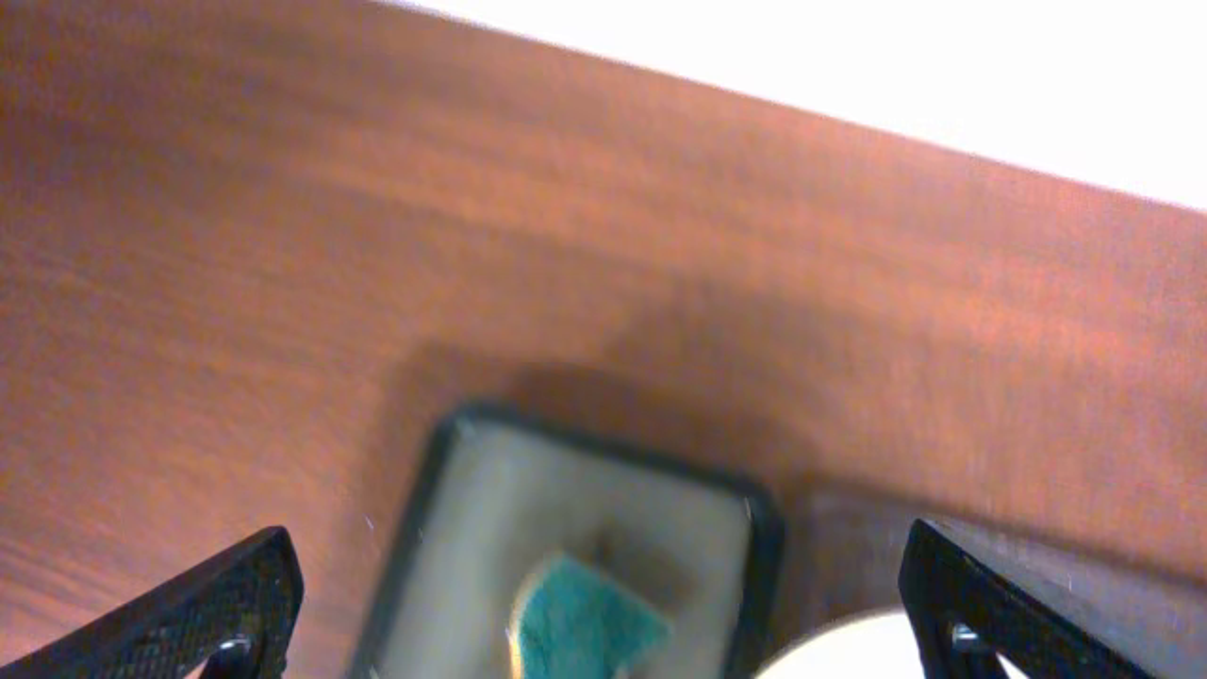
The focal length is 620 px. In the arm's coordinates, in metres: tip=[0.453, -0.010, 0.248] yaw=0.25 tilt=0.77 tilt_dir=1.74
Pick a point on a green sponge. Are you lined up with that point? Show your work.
Green sponge: at (589, 630)
Spot straight below the gripper: (563, 544)
Error right in the image ~ 0.013 m
Error up in the image ~ -0.041 m
Image right, in the arm's axes = (cos(yaw), sin(yaw)) = (cos(0.25), sin(0.25)) = (0.969, 0.247)
Image up, in the arm's axes = (-sin(yaw), cos(yaw)) = (-0.247, 0.969)
Move = error right * image right + error up * image up = 0.013 * (0.969, 0.247) + (-0.041) * (-0.247, 0.969) = (0.023, -0.037) m
Goal = tip + move = (0.453, -0.010) + (0.023, -0.037) = (0.476, -0.047) m
Length of the move = sqrt(0.023**2 + (-0.037)**2) = 0.044 m
Lined up (within 0.02 m)? 0.044 >= 0.02, so no
